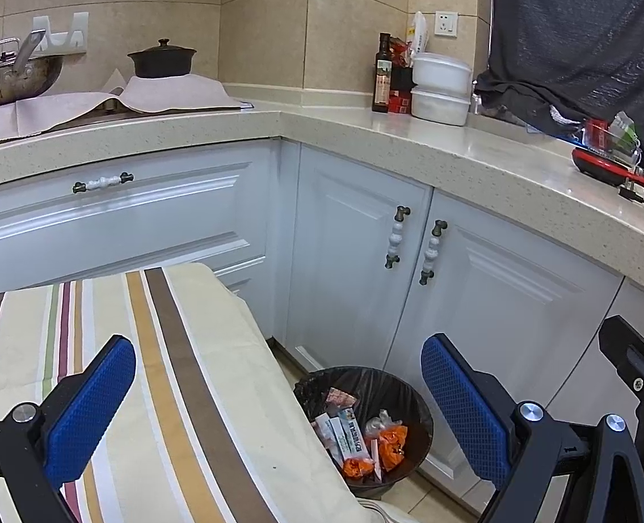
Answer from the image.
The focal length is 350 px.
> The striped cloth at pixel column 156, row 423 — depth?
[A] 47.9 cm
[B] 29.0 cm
B
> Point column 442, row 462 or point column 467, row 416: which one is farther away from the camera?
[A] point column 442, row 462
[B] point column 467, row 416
A
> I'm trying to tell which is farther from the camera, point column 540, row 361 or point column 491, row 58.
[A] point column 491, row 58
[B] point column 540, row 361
A
